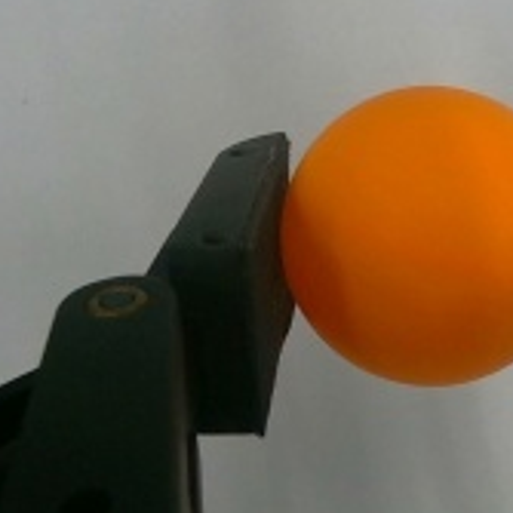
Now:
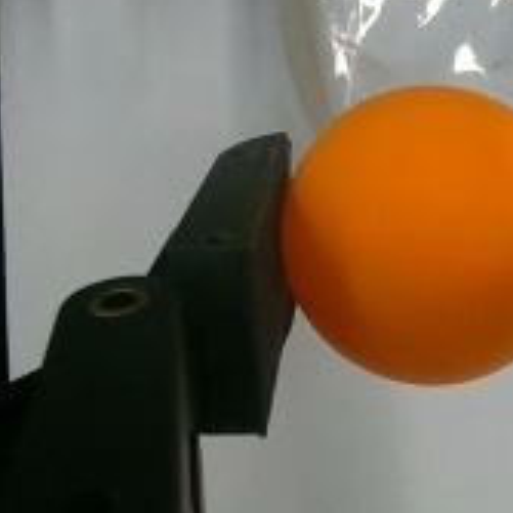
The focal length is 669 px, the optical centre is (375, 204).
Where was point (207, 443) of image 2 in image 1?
[125, 166]
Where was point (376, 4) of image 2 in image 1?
out of view
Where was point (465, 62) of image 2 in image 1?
out of view
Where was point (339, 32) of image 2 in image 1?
out of view
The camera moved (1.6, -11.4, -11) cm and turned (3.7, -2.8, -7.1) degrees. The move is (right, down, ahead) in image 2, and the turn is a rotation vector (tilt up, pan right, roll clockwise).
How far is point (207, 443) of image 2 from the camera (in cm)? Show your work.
Match in image 1: (125, 166)
Lens distortion: small
With the camera's turn undone = (125, 166) rotated by (-3.7, 2.8, 7.1) degrees = (166, 181)
Shift in y = 181 - 443 = -262 px
Pixels from centre = 181 - 204 = -23 px
Depth = (focal length · move down - pixels from centre · move ahead) / shift = (669 · (-11.4) - (-23) · (-11)) / (-262) = (-7626.6 - 253) / (-262) = -7879.6 / (-262) = 30.1 cm
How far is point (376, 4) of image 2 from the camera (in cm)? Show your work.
Match in image 1: out of view, so can't triangulate
Depth by eye ≈ 32.4 cm
